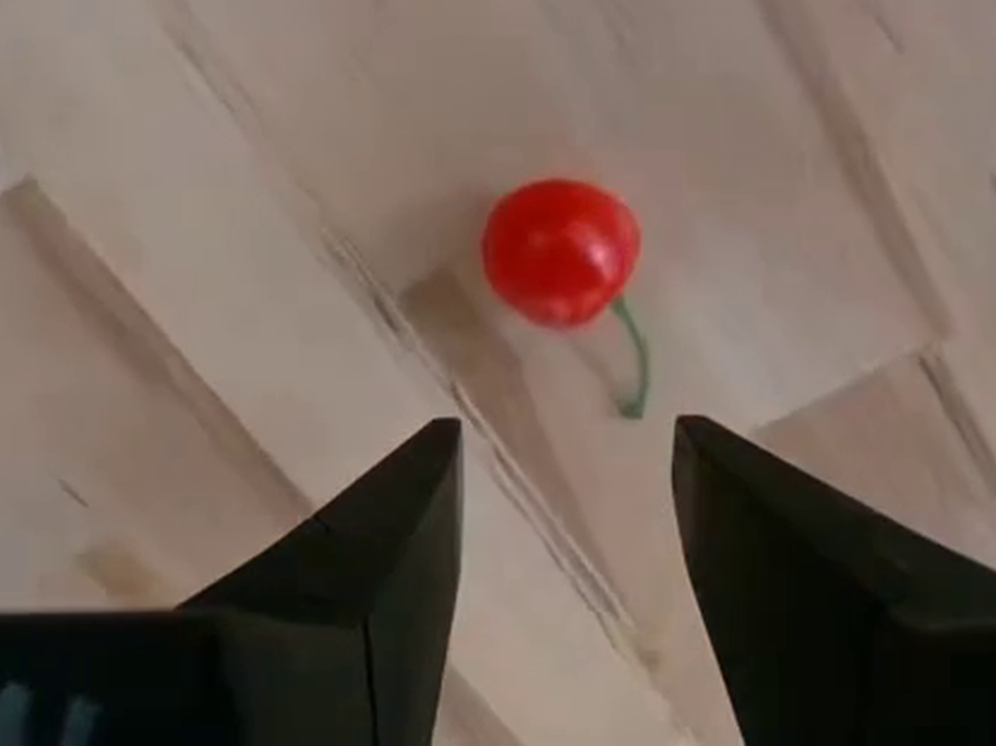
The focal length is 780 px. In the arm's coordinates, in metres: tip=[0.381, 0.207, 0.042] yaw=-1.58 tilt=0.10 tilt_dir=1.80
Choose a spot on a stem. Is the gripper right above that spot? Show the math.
Stem: at (630, 406)
Where the gripper would land: (584, 326)
Gap right in the picture ~ 0.010 m
Gap up in the picture ~ -0.017 m
Picture right, in the arm's axes = (cos(yaw), sin(yaw)) = (cos(-1.58), sin(-1.58)) = (-0.009, -1.000)
Picture up, in the arm's axes = (-sin(yaw), cos(yaw)) = (1.000, -0.009)
Move = gap right * picture right + gap up * picture up = 0.010 * (-0.009, -1.000) + (-0.017) * (1.000, -0.009) = (-0.017, -0.010) m
Target = tip + move = (0.381, 0.207) + (-0.017, -0.010) = (0.364, 0.197) m
Distance to move = sqrt((-0.017)**2 + (-0.010)**2) = 0.01972 m
Lined up (within 0.02 m)? 0.01972 < 0.02, so yes
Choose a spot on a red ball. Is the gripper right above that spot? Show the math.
Red ball: at (562, 231)
Where the gripper would land: (584, 326)
Gap right in the picture ~ -0.004 m
Gap up in the picture ~ 0.024 m
Picture right, in the arm's axes = (cos(yaw), sin(yaw)) = (cos(-1.58), sin(-1.58)) = (-0.009, -1.000)
Picture up, in the arm's axes = (-sin(yaw), cos(yaw)) = (1.000, -0.009)
Move = gap right * picture right + gap up * picture up = -0.004 * (-0.009, -1.000) + 0.024 * (1.000, -0.009) = (0.024, 0.004) m
Target = tip + move = (0.381, 0.207) + (0.024, 0.004) = (0.405, 0.211) m
Distance to move = sqrt(0.024**2 + 0.004**2) = 0.024 m
Lined up (within 0.02 m)? 0.024 >= 0.02, so no
